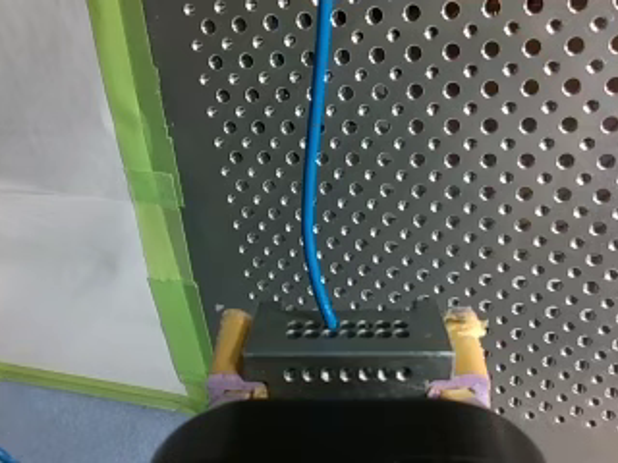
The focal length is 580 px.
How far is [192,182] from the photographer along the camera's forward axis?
0.403 meters

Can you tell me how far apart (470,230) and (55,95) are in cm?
29.1

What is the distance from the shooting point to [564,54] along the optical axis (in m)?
0.285

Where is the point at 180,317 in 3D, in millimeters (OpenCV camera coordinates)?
(-102, 69, 469)

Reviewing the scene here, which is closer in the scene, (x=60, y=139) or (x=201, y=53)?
(x=201, y=53)

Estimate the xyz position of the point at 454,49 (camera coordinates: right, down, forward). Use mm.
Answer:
(76, -95, 304)

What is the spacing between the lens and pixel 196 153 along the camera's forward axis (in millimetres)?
390

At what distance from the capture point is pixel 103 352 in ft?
1.726

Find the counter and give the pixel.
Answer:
(532, 193)

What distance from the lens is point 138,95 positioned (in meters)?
0.382

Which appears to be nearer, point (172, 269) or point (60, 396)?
point (172, 269)

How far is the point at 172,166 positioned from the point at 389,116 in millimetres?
155

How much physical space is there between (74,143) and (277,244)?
0.525ft

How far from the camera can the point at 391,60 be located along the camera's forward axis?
0.315 meters

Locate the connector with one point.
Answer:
(346, 348)

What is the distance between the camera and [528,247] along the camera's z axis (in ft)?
1.115

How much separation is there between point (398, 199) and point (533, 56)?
110 millimetres

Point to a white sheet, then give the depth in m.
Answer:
(29, 193), 0.466 m

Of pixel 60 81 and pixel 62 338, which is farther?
pixel 62 338

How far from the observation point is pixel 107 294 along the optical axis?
0.487 m
